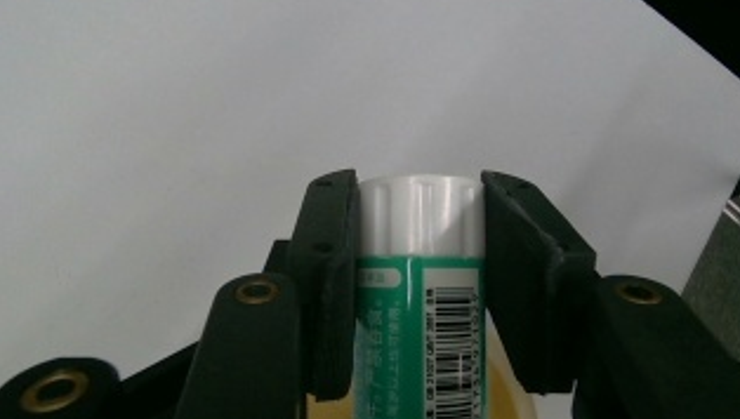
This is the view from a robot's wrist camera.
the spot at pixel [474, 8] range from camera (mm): 345
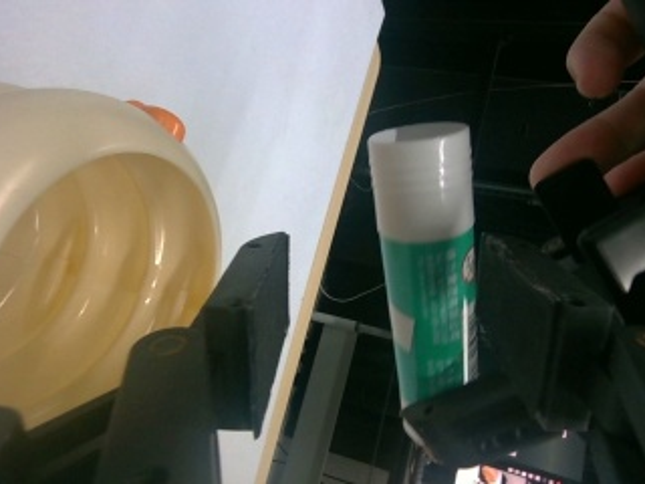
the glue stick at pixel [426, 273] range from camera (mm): 127
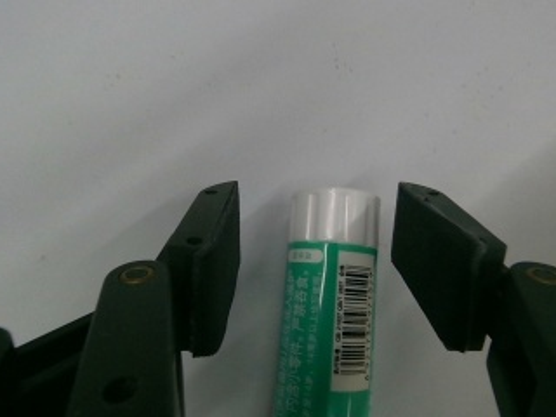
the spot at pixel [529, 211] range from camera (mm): 126
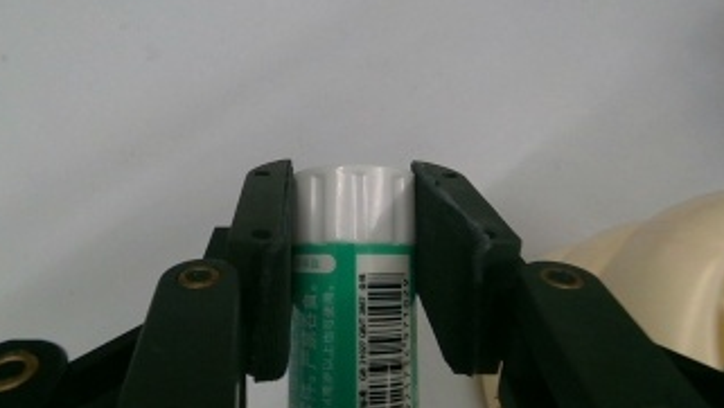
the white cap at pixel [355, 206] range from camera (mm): 89
